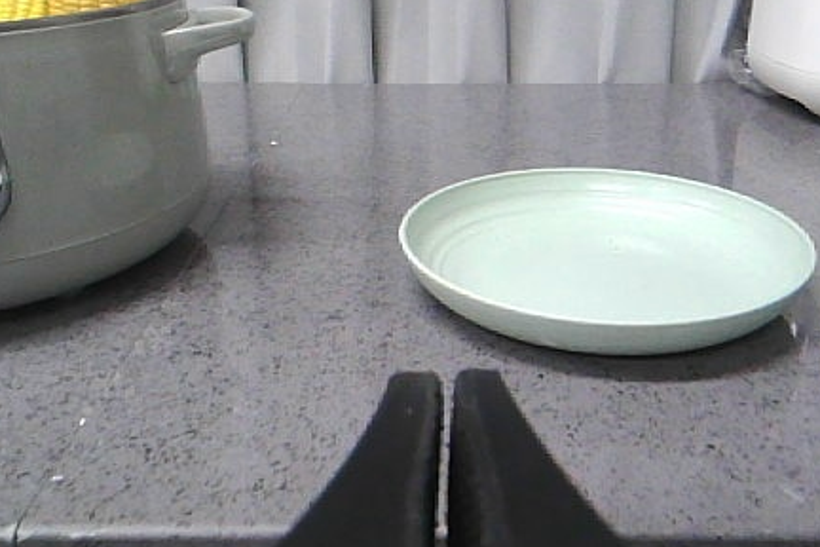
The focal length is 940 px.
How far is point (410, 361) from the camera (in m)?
0.397
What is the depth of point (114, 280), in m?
0.473
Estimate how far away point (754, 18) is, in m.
0.817
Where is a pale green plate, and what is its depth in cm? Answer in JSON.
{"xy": [621, 263], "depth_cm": 47.9}
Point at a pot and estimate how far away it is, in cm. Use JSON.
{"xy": [25, 158], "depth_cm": 39.2}
